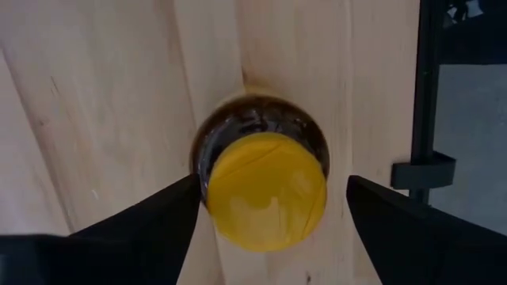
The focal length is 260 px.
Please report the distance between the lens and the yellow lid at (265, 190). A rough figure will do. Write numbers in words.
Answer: Four inches.
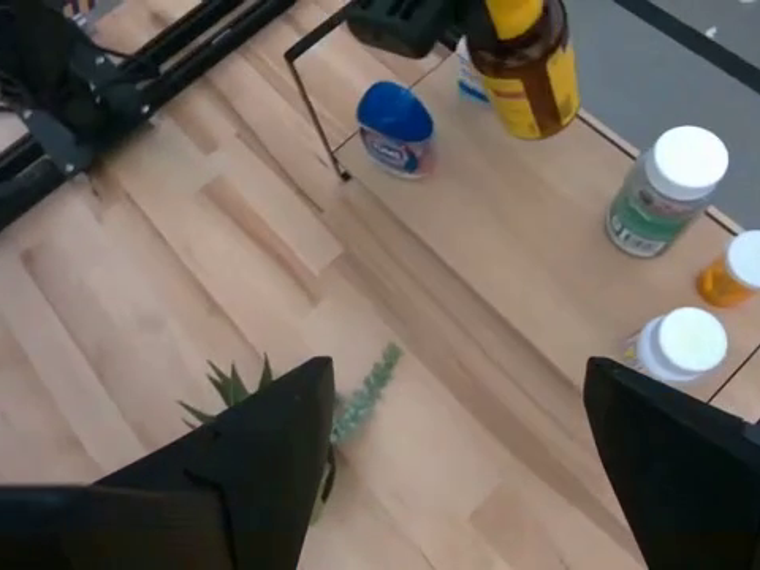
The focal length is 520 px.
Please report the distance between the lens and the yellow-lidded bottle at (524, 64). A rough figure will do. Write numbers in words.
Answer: Fourteen inches.
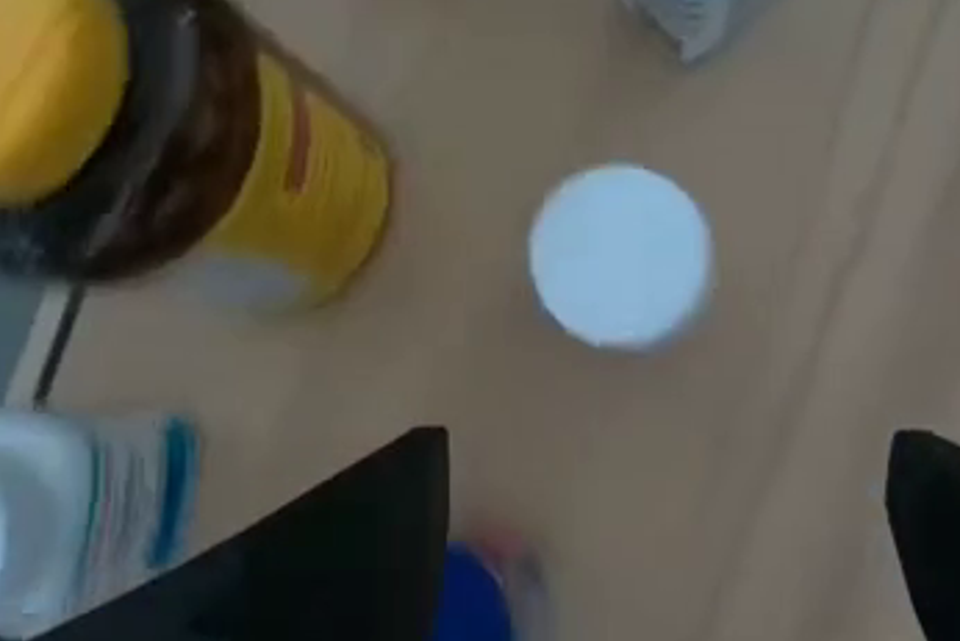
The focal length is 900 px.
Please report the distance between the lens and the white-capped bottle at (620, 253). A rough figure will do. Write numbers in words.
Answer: Seven inches.
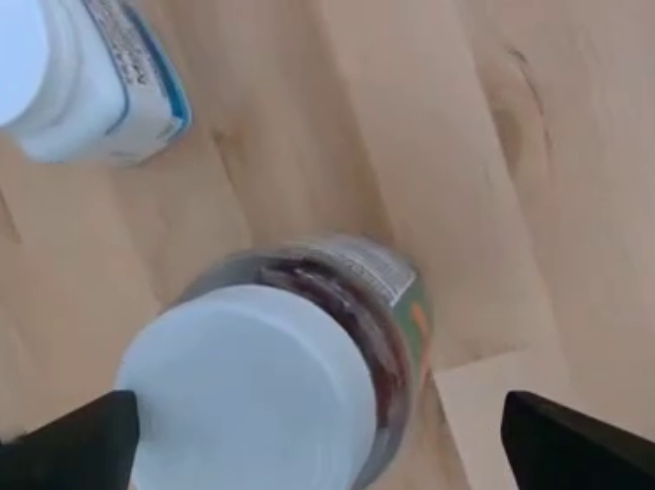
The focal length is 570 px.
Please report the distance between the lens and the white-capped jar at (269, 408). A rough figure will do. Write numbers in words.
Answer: Four inches.
